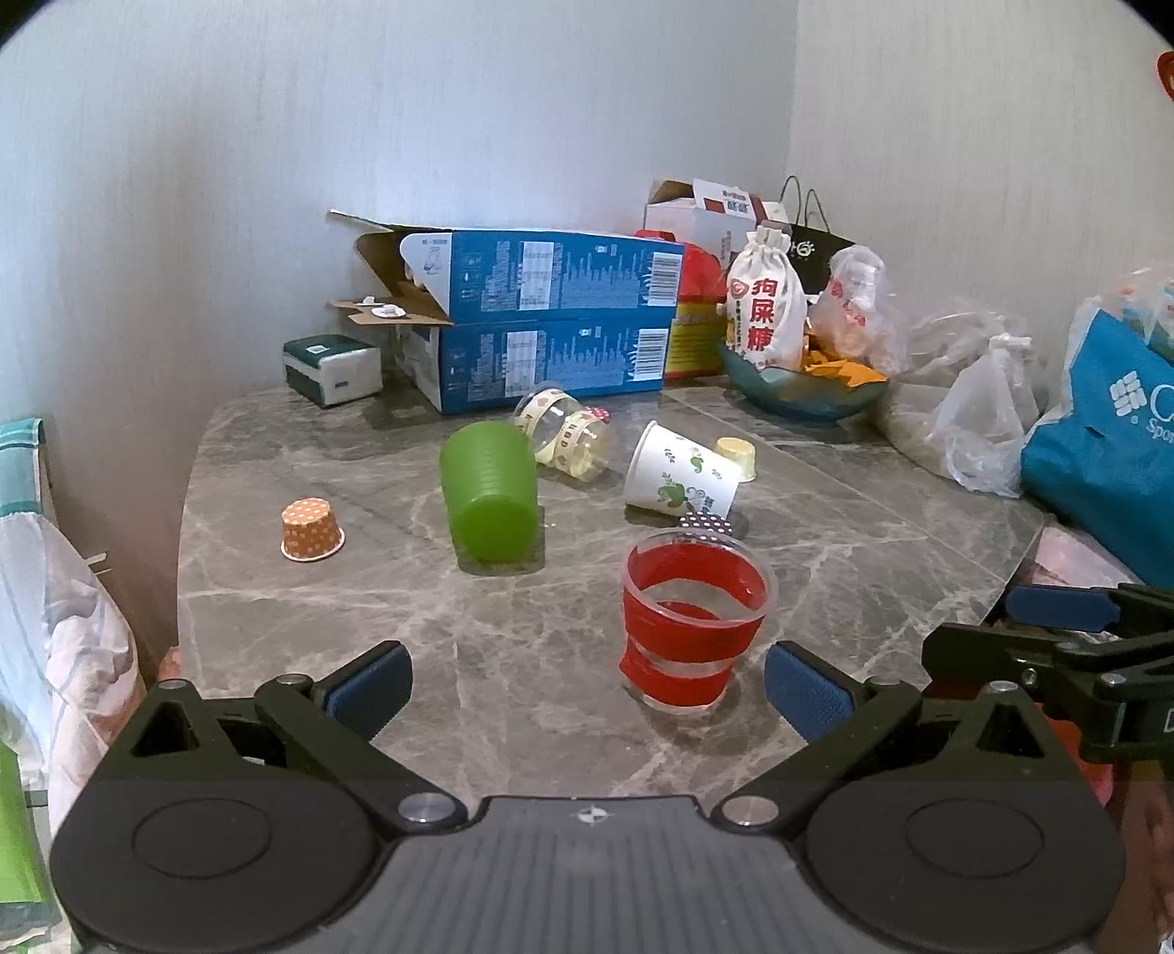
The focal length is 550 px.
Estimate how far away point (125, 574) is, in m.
0.625
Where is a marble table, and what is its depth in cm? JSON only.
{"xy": [367, 610], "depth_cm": 31.1}
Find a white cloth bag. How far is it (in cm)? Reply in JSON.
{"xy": [764, 309], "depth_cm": 60.7}
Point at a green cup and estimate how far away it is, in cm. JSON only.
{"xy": [489, 492], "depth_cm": 33.7}
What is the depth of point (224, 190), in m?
0.496
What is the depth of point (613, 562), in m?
0.375
